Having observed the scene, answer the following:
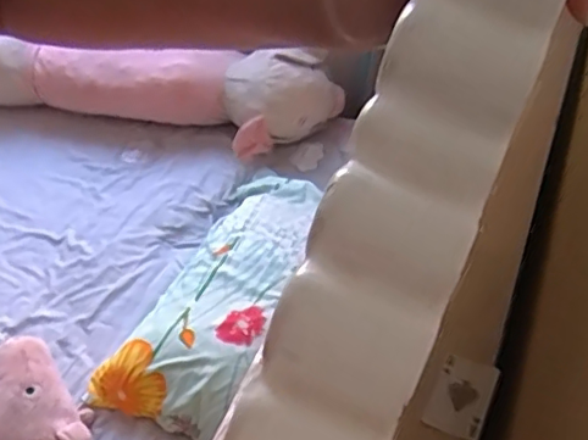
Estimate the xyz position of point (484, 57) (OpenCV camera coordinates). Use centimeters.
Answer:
(4.8, -4.1, 17.4)

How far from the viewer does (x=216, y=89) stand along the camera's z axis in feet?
5.619

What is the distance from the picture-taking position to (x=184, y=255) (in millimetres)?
1490

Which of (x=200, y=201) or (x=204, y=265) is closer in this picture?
(x=204, y=265)

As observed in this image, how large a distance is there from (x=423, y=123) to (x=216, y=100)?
5.180 ft

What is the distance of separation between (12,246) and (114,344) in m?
0.392

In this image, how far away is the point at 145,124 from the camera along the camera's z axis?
1785mm

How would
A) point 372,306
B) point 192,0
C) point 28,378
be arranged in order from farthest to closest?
point 28,378
point 192,0
point 372,306

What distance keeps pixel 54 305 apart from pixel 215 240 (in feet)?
1.212

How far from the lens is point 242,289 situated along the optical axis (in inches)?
50.12

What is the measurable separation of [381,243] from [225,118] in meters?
1.573

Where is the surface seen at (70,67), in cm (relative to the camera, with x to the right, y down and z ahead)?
(-53.5, -36.4, 164.4)

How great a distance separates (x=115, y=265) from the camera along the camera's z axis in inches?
58.02

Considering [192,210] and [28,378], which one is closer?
[28,378]

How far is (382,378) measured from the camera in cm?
15.7

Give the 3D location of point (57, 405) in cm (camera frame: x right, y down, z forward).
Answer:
(-39.5, 31.1, 113.6)

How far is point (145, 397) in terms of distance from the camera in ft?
3.928

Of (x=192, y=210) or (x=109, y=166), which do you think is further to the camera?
(x=109, y=166)

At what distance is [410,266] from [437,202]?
17mm

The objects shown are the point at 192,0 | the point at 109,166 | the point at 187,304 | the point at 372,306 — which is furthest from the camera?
the point at 109,166

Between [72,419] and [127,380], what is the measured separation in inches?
4.56

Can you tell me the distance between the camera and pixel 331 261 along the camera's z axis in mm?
163

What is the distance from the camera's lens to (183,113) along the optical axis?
1747 mm
